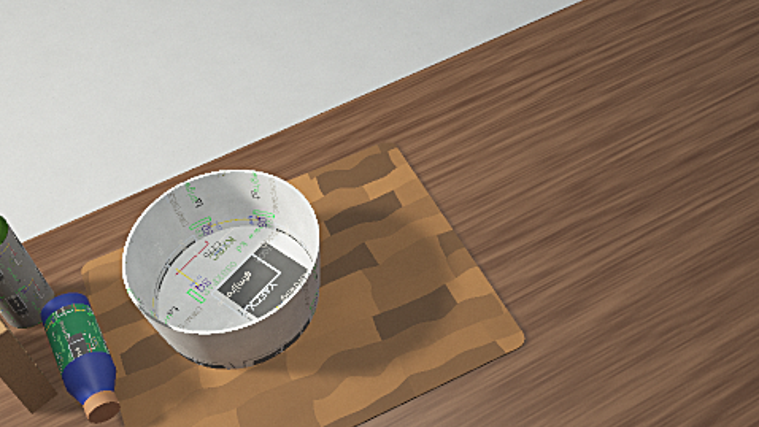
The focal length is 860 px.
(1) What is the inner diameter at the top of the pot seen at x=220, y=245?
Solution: 18.4 cm
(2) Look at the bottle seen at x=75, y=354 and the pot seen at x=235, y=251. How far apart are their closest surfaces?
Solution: 4.8 cm
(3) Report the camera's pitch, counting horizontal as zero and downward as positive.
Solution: 52 deg
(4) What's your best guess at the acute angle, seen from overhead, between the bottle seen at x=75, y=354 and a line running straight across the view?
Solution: 60 deg
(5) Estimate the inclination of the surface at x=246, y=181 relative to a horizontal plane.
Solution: 84 deg
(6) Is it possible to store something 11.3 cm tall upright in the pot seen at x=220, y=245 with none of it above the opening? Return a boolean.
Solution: False
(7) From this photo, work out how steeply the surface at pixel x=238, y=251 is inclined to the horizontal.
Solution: 0 deg
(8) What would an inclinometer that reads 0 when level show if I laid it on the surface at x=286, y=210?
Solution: 83 deg
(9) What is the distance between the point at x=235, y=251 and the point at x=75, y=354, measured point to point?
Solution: 19.2 cm
